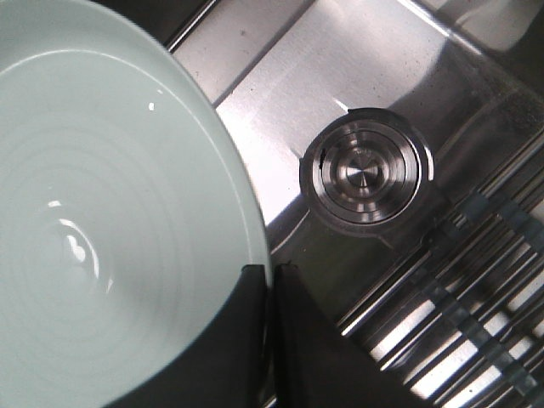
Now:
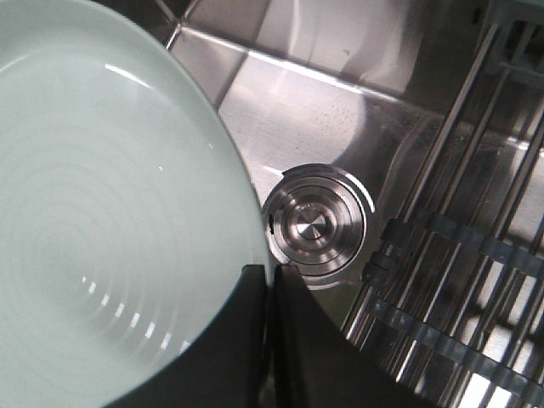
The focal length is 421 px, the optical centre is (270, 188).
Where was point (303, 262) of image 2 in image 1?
[343, 205]
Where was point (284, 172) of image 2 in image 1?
[351, 110]
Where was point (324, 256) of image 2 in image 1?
[363, 206]
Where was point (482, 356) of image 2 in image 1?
[502, 348]
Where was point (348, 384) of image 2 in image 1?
on the gripper
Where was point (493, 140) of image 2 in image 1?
out of view
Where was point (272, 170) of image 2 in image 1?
[340, 104]
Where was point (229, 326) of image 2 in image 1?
on the gripper
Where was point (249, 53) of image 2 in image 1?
out of view
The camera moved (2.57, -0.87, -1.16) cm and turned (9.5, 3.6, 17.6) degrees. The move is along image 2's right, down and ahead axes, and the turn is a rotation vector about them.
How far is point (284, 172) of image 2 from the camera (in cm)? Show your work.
Same point in image 1: (351, 110)
Lens distortion: small
Corrected for the turn = (351, 110) rotated by (-9.5, -3.6, -17.6) degrees = (307, 164)
Parallax in x = 307 - 284 = 23 px
Pixels from centre = 307 - 270 = 37 px
Depth = (focal length * move right - pixels from centre * move ahead) / parallax = (421 * 2.57 - 37 * (-1.16)) / 23 = (1081.97 - (-42.92)) / 23 = 1124.89 / 23 = 48.9 cm
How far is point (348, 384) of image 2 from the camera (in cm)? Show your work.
Same point in image 1: it moves with the camera, so can't triangulate
Depth by eye ~ 6.5 cm
